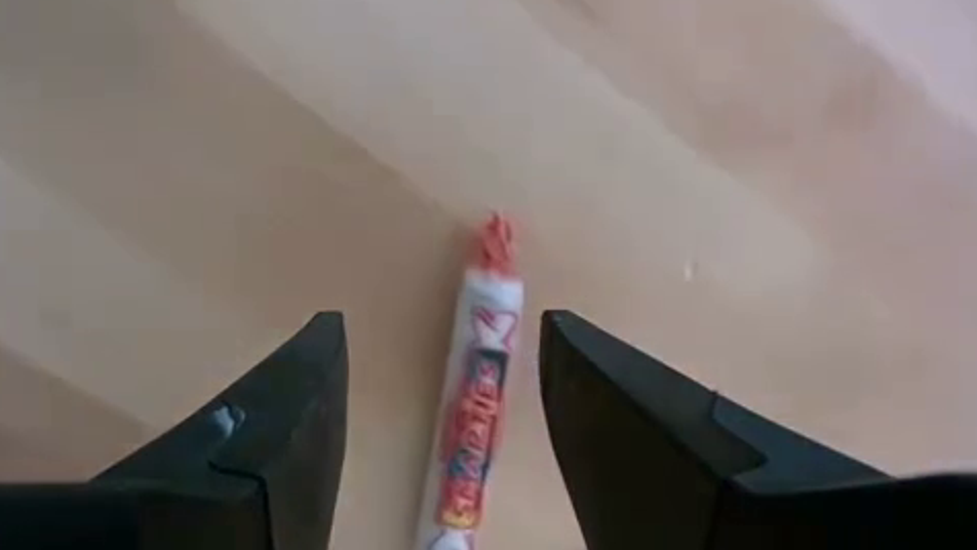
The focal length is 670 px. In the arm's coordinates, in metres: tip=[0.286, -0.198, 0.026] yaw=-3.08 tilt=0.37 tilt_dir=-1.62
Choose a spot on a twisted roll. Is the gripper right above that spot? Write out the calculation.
Twisted roll: at (475, 407)
Where the gripper would land: (438, 322)
Error right in the image ≈ 0.007 m
Error up in the image ≈ -0.016 m
Image right, in the arm's axes = (cos(yaw), sin(yaw)) = (cos(-3.08), sin(-3.08)) = (-0.998, -0.062)
Image up, in the arm's axes = (-sin(yaw), cos(yaw)) = (0.062, -0.998)
Move = error right × image right + error up × image up = 0.007 × (-0.998, -0.062) + (-0.016) × (0.062, -0.998) = (-0.008, 0.016) m
Goal = tip + move = (0.286, -0.198) + (-0.008, 0.016) = (0.278, -0.182) m
Length of the move = √((-0.008)² + 0.016²) = 0.018 m
Lined up (within 0.02 m)? 0.018 < 0.02, so yes
